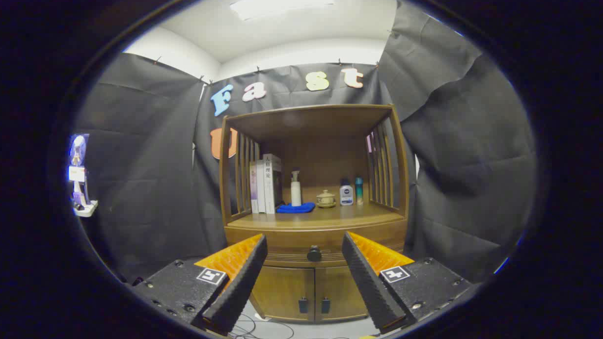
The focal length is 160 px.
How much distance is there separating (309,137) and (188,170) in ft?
3.220

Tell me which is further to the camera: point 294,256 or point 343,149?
point 343,149

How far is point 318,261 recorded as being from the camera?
367mm

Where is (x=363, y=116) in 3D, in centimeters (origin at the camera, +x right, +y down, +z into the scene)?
(21.9, -21.8, 50.2)

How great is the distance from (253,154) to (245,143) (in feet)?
0.251

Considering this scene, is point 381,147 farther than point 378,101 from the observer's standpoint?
No

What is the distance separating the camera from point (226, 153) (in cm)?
45.3

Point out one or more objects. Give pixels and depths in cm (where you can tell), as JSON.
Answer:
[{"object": "dark round knob", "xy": [314, 253], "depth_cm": 33.4}, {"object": "wooden cabinet", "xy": [314, 224], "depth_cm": 42.7}, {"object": "stand", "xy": [79, 175]}]

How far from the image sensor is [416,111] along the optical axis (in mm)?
769

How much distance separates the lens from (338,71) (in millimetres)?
1201

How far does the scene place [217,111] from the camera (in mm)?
1187

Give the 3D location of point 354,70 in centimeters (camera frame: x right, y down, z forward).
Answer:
(49.2, -108.4, 114.9)

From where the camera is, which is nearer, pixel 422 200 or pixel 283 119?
pixel 283 119

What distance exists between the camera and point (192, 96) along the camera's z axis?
1.021 m

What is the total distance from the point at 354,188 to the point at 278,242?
48.7 cm

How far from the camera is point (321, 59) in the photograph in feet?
4.259

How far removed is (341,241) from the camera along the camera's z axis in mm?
369

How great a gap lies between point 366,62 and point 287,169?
1605mm
